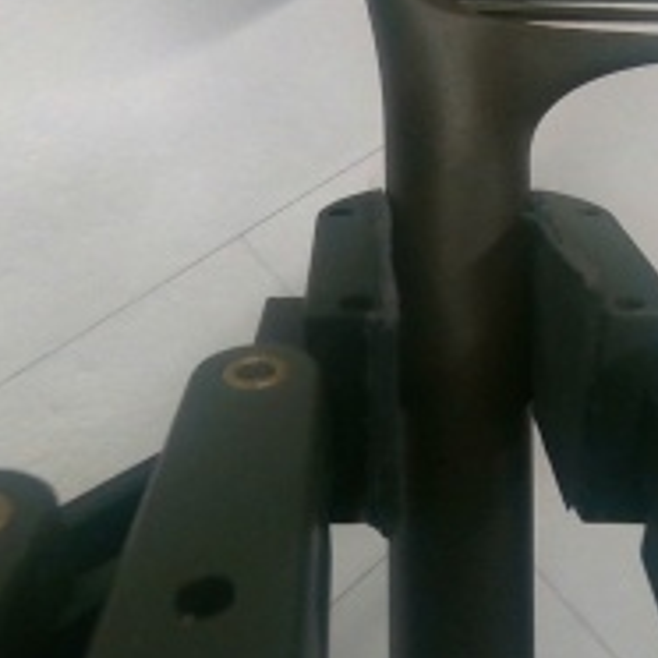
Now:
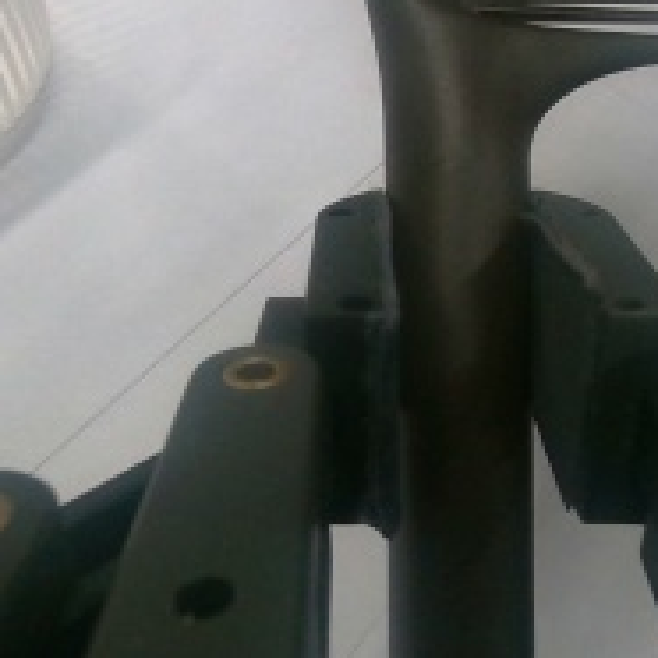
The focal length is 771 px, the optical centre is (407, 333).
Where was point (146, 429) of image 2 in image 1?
hidden
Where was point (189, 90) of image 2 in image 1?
out of view
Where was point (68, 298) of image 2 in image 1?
hidden
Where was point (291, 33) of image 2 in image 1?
out of view
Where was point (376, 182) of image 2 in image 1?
out of view
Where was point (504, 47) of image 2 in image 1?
moved
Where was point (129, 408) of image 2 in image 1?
hidden
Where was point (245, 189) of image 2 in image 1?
out of view
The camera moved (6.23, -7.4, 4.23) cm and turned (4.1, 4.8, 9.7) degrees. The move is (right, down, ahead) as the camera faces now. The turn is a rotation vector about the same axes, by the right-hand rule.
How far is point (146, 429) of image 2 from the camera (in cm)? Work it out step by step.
Match in image 1: hidden, so can't triangulate
Depth by eye: about 20.8 cm
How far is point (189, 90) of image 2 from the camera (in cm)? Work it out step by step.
Match in image 1: out of view, so can't triangulate
Depth by eye: about 27.3 cm
